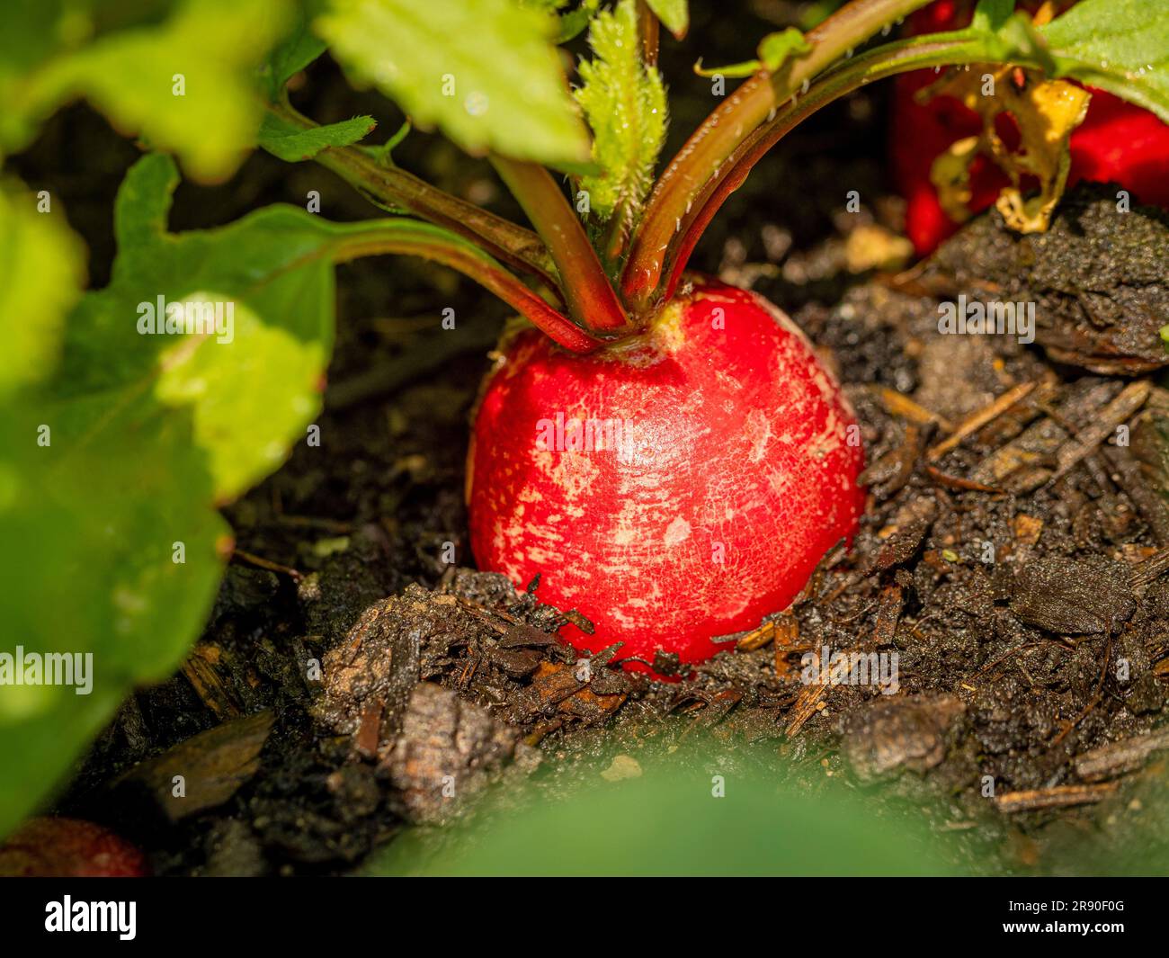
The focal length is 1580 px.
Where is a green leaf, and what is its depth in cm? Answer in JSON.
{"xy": [670, 830], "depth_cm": 10.6}
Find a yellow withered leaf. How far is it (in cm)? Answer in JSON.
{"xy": [1032, 152], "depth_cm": 13.8}
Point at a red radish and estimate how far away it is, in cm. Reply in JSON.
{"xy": [669, 472], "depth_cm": 12.4}
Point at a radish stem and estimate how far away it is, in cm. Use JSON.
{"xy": [432, 203], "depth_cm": 12.5}
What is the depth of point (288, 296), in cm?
10.7
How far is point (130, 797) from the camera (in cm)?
11.9
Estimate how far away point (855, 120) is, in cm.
17.8
